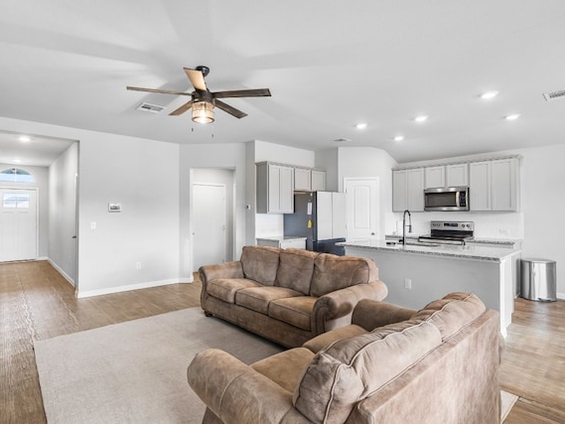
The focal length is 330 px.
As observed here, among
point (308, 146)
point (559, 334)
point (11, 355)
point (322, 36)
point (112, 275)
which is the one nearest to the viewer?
point (322, 36)

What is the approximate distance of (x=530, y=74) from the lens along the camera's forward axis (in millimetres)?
3131

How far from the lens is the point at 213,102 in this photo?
2.99 meters

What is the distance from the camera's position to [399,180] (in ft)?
22.1

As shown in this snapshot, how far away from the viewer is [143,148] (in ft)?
18.6

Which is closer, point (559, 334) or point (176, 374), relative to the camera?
point (176, 374)

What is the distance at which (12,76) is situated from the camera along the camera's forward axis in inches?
120

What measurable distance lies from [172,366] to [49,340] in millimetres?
1565

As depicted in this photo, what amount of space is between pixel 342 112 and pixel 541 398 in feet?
11.2

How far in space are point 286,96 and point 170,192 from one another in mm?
3275

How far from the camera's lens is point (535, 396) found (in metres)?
2.47

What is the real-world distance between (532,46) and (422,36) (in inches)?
36.1

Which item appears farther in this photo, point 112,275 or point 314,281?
point 112,275

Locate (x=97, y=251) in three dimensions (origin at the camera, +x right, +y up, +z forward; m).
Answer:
(-3.00, -0.64, 5.23)

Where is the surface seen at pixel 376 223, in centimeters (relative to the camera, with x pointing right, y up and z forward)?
(181, -23, 637)

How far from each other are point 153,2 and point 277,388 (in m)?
2.28

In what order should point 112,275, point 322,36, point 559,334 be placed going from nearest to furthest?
point 322,36 → point 559,334 → point 112,275

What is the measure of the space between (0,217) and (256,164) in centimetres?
725

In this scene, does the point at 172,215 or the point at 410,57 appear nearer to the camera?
the point at 410,57

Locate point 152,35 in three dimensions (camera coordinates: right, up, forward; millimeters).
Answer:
(-957, 1298, 2377)

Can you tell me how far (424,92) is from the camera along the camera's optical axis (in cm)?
360

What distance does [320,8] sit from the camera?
2.12m

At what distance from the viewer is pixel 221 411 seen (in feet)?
4.51
